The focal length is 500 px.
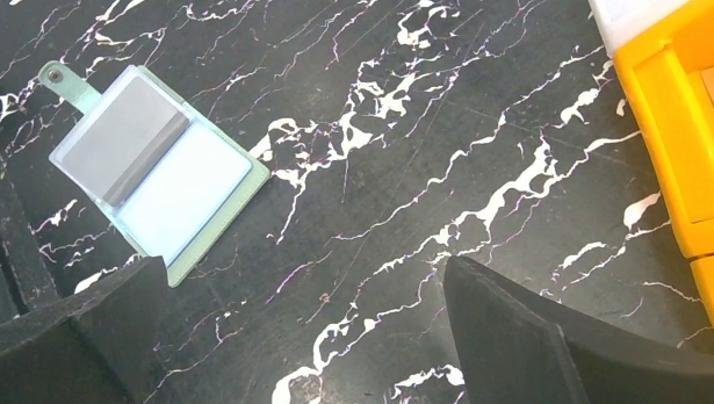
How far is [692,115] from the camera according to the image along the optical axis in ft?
0.861

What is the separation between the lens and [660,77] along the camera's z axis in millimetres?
275

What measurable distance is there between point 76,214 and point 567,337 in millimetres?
377

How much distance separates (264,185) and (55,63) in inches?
9.38

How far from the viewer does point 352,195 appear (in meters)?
0.332

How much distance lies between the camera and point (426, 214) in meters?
0.319

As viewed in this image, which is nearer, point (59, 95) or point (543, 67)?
point (543, 67)

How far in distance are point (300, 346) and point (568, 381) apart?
248 millimetres

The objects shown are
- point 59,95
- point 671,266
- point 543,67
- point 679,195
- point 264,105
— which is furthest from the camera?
point 59,95

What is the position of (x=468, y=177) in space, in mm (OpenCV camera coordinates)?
(69, -16, 322)

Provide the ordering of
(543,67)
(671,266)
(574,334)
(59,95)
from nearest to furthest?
(574,334) < (671,266) < (543,67) < (59,95)

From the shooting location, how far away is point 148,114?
35.8cm

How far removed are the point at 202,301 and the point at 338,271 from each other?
0.310 feet

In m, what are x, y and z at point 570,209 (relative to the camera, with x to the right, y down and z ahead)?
(0.124, 0.004, 0.305)

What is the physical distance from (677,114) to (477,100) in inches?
4.31

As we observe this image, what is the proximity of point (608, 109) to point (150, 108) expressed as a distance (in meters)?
0.307

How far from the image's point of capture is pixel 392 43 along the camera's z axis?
359mm

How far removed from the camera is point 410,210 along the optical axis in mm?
322

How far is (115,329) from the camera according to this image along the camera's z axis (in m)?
0.101

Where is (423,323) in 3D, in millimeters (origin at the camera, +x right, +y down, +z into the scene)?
(38, 71, 300)

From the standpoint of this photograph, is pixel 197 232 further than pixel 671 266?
Yes

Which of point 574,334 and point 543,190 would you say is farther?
point 543,190

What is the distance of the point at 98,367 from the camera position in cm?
9.1
